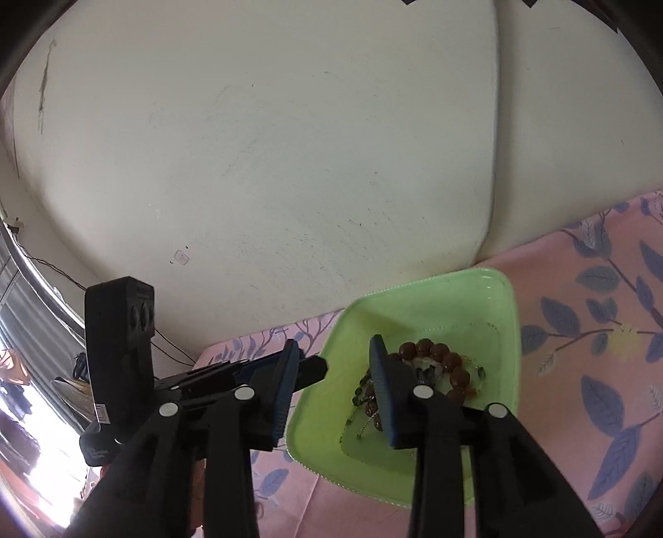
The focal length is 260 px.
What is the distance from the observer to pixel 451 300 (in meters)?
0.199

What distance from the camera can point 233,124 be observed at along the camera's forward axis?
0.585 feet

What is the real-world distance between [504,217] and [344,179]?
0.144 metres

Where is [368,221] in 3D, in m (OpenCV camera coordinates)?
(0.032, -0.056, 0.227)

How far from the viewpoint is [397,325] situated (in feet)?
0.821

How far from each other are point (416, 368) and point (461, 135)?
0.186m

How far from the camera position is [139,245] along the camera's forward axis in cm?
36.2

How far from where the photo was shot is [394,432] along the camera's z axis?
0.064 metres

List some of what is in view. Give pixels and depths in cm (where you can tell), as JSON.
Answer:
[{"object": "tray", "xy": [436, 282], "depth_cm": 20.3}, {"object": "bracelet", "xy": [439, 351]}]

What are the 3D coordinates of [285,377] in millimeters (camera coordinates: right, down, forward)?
(-18, 36, 91)

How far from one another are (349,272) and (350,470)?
203 mm

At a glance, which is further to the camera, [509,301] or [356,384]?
[356,384]

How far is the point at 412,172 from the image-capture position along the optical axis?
17.9cm

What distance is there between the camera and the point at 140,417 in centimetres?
9.3

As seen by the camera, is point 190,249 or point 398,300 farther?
point 190,249

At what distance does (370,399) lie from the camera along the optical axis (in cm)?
20.8

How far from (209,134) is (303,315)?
11.11 inches

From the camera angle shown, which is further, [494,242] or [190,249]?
[190,249]
